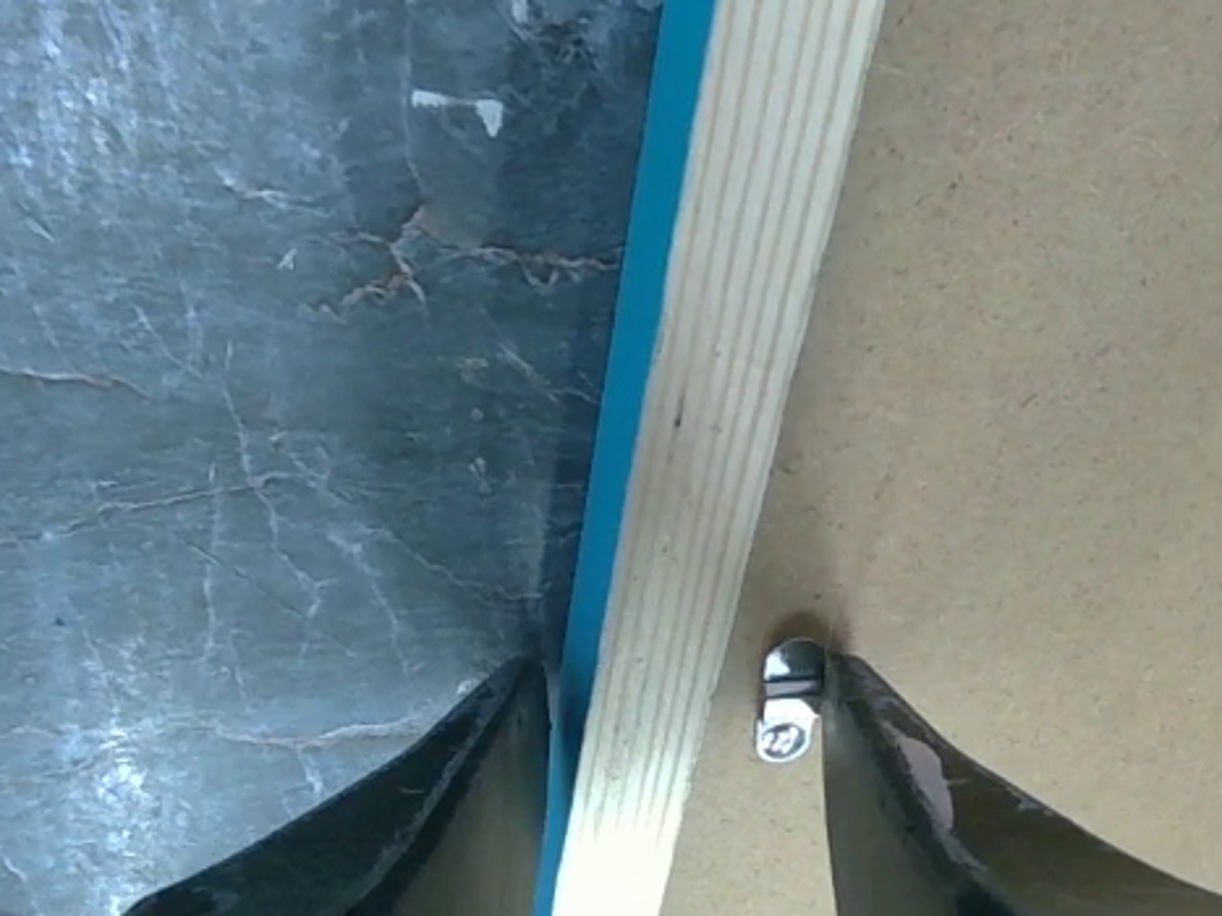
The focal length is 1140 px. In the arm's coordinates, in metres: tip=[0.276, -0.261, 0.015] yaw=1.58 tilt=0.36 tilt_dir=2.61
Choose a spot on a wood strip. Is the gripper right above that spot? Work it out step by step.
Wood strip: at (778, 134)
Where the gripper would land: (678, 686)
Offset right in the picture ≈ 0.010 m
Offset up in the picture ≈ 0.071 m
Picture right, in the arm's axes = (cos(yaw), sin(yaw)) = (cos(1.58), sin(1.58)) = (-0.009, 1.000)
Picture up, in the arm's axes = (-sin(yaw), cos(yaw)) = (-1.000, -0.009)
Move = offset right * picture right + offset up * picture up = 0.010 * (-0.009, 1.000) + 0.071 * (-1.000, -0.009) = (-0.071, 0.009) m
Goal = tip + move = (0.276, -0.261) + (-0.071, 0.009) = (0.205, -0.252) m
Length of the move = sqrt((-0.071)^2 + 0.009^2) = 0.072 m
Lined up (within 0.02 m)? 0.072 >= 0.02, so no
